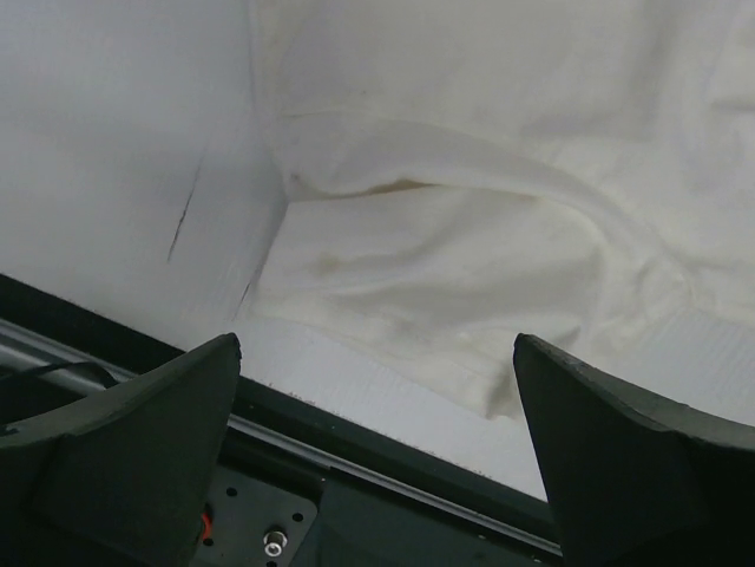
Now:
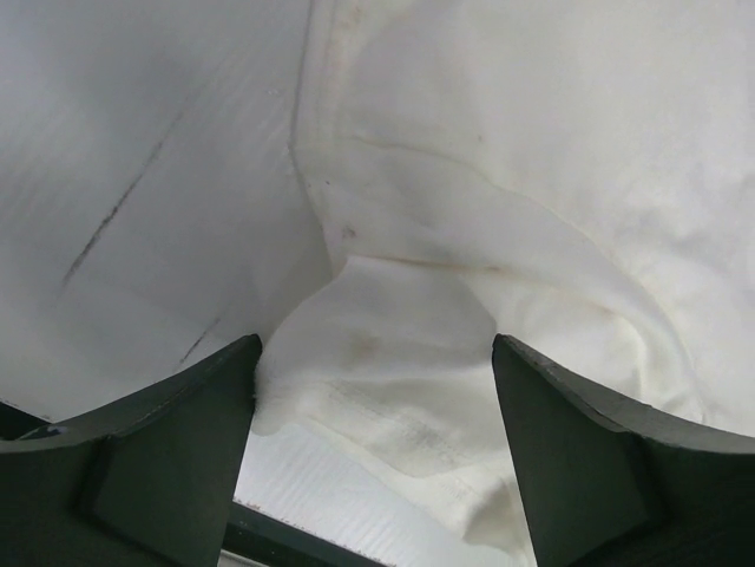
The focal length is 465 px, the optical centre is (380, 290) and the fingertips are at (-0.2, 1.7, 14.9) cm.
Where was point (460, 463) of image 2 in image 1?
[433, 341]
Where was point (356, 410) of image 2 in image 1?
[350, 314]
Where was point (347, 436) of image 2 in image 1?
[353, 338]
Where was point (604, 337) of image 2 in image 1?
[537, 220]
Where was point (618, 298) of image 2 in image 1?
[538, 185]
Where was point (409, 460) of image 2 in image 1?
[400, 346]
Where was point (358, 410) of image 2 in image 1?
[350, 314]
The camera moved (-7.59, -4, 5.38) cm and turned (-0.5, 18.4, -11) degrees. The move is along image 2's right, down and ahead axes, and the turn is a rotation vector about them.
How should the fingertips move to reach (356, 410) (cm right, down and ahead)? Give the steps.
In image 1: (350, 314)
Lens distortion: small
With the camera's turn undone = (350, 314) rotated by (0.5, -18.4, 11) degrees = (188, 290)
Parallax in x = 188 - 356 = -168 px
Pixels from centre = 188 - 380 = -192 px
Depth = (focal length × move right - pixels from centre × move ahead) / parallax = (465 × (-7.59) - (-192) × 5.38) / (-168) = (-3529.35 - (-1032.96)) / (-168) = -2496.39 / (-168) = 14.9 cm
Right of the camera = (x - centre x) × depth / focal length = (356 - 380) × 14.9 / 465 = -0.8 cm
Down from the camera = (y - centre y) × depth / focal length = (410 - 290) × 14.9 / 465 = 3.8 cm
From the fingertips = (right, down, depth) - fingertips = (-0.8, 3.8, 14.9) - (-0.2, 1.7, 14.9) = (-0.6, 2.1, 0.0) cm
Between the fingers? maybe
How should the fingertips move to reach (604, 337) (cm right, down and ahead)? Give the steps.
In image 1: (537, 220)
Lens distortion: small
With the camera's turn undone = (537, 220) rotated by (0.5, -18.4, 11) degrees = (393, 236)
Parallax in x = 393 - 604 = -211 px
Pixels from centre = 393 - 380 = 13 px
Depth = (focal length × move right - pixels from centre × move ahead) / parallax = (465 × (-7.59) - 13 × 5.38) / (-211) = (-3529.35 - 69.94) / (-211) = -3599.29 / (-211) = 17.1 cm
Right of the camera = (x - centre x) × depth / focal length = (604 - 380) × 17.1 / 465 = 8.2 cm
Down from the camera = (y - centre y) × depth / focal length = (337 - 290) × 17.1 / 465 = 1.7 cm
From the fingertips = (right, down, depth) - fingertips = (8.2, 1.7, 17.1) - (-0.2, 1.7, 14.9) = (8.4, 0.0, 2.2) cm
Between the fingers? no
